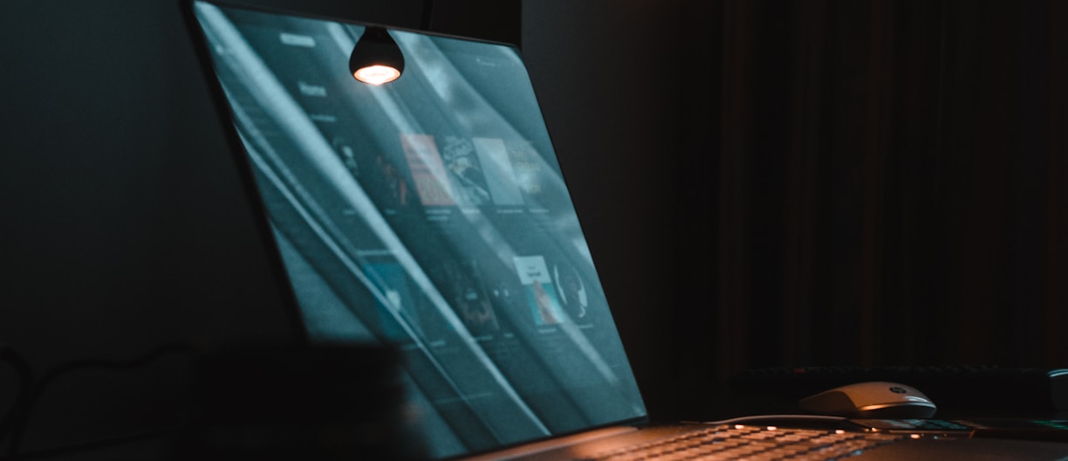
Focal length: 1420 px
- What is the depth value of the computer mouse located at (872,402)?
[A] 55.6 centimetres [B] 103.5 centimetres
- B
